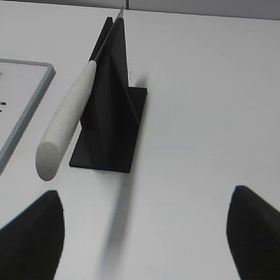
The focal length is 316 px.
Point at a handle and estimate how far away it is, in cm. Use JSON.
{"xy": [66, 118], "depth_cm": 25.5}
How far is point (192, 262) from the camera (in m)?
0.33
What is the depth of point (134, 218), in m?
0.35
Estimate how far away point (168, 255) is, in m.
0.33
